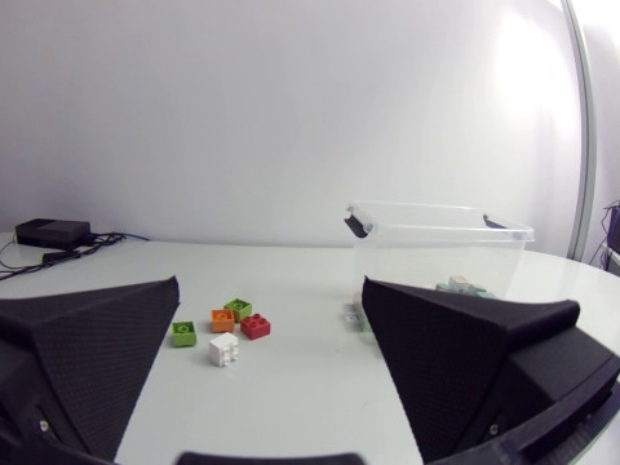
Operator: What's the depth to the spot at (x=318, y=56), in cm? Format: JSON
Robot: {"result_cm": 69.8}
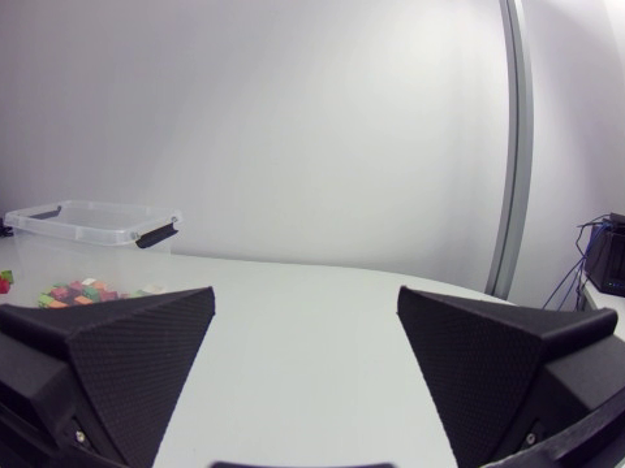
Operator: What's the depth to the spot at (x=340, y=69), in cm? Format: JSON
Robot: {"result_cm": 72.0}
